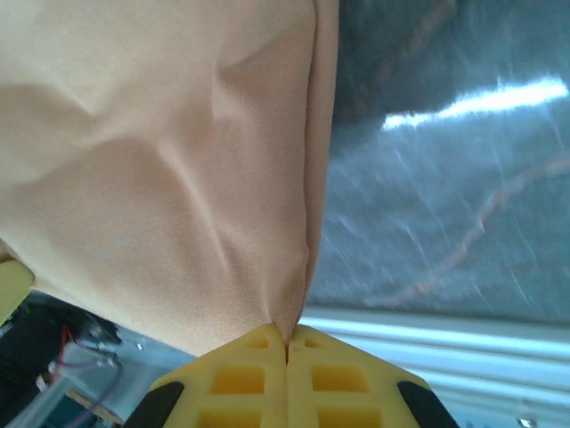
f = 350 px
Q1. Is the spot at 396,304 or is the spot at 497,256 the farther one from the camera?
(A) the spot at 497,256 (B) the spot at 396,304
A1. (B)

